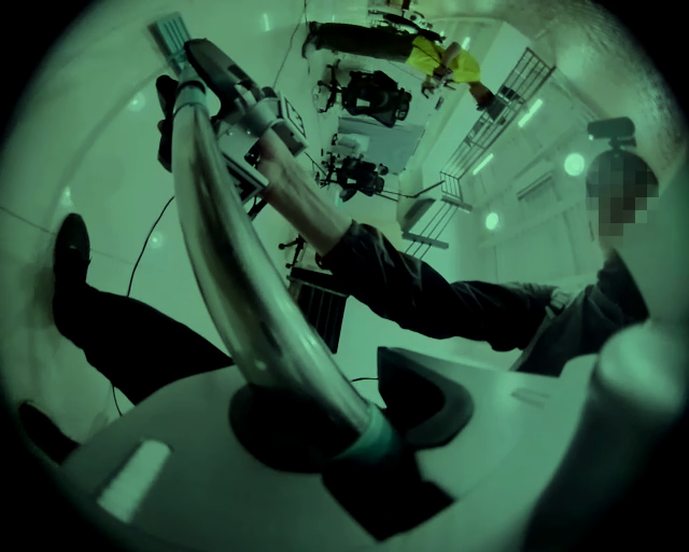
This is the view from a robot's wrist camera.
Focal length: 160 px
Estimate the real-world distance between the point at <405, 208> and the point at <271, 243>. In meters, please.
3.90 m.

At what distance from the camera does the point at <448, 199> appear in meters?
3.80 m.

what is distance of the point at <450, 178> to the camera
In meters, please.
4.03 m.

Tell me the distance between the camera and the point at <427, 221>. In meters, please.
3.90 m.

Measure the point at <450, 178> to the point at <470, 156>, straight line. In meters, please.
0.90 m.

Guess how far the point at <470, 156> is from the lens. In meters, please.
3.32 m.

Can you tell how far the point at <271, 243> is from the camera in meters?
1.38 m.

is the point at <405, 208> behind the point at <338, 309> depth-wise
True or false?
True.

